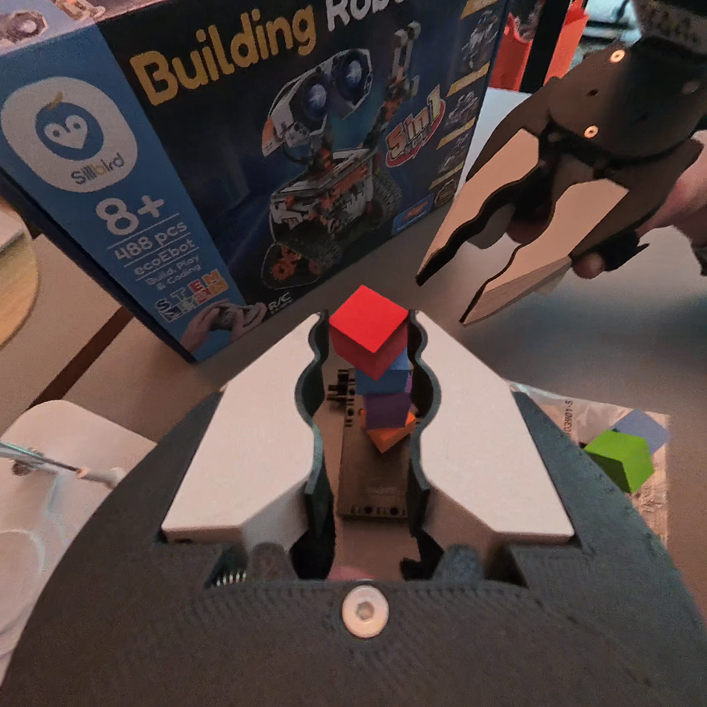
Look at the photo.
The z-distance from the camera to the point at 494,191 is 20.9 centimetres.
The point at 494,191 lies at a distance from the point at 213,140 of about 15.4 centimetres.
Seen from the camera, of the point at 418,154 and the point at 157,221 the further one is the point at 418,154.
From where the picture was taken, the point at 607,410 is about 26.5 centimetres away.
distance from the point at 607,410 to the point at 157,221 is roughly 32.0 centimetres
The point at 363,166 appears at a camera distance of 27.3 centimetres.
